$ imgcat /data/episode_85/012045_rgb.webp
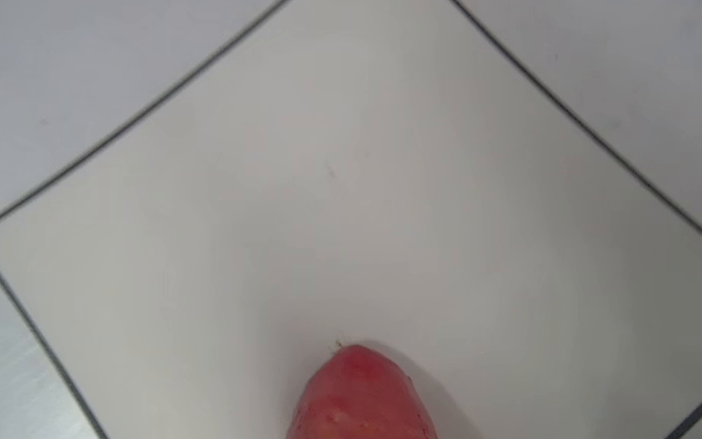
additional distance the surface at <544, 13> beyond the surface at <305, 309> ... 4.5 centimeters
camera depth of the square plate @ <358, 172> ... 21.8 centimeters
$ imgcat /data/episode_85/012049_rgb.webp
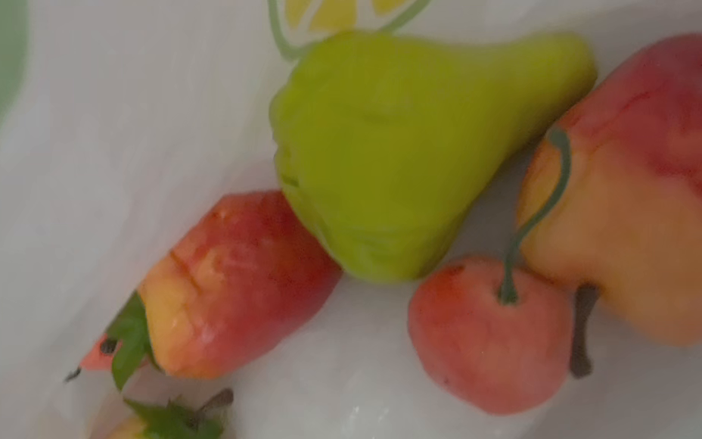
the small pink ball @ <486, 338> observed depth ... 13.3 centimeters
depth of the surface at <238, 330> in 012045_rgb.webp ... 19.6 centimeters
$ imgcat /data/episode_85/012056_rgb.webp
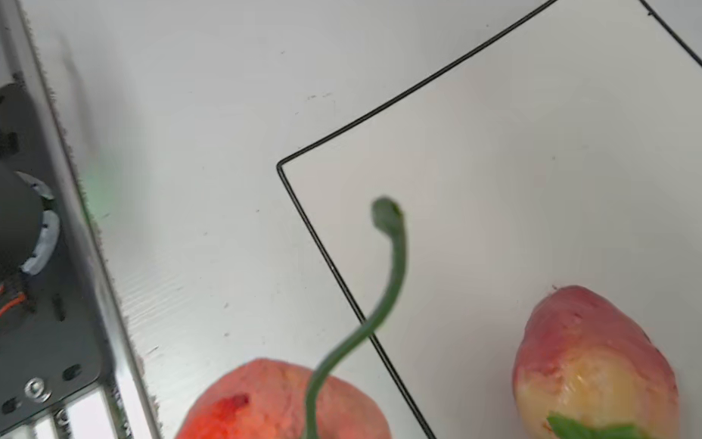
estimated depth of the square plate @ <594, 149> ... 29.8 centimeters
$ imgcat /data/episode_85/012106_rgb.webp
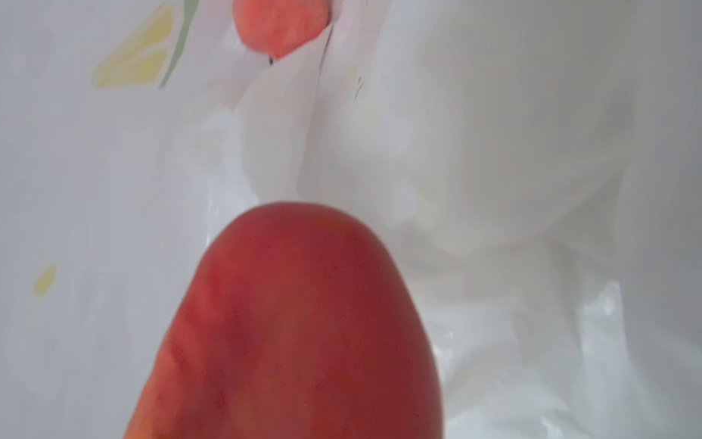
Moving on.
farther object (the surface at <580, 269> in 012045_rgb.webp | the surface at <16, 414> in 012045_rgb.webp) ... the surface at <580, 269> in 012045_rgb.webp
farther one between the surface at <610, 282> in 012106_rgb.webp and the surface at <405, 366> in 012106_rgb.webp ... the surface at <610, 282> in 012106_rgb.webp
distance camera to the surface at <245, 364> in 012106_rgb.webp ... 7.5 centimeters
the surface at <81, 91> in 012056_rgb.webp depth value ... 30.6 centimeters
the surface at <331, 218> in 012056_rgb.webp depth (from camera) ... 28.1 centimeters
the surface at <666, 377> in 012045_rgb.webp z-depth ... 21.3 centimeters
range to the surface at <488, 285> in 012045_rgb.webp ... 21.3 centimeters
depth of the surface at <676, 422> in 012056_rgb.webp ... 20.8 centimeters
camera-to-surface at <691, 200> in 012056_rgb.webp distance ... 29.0 centimeters
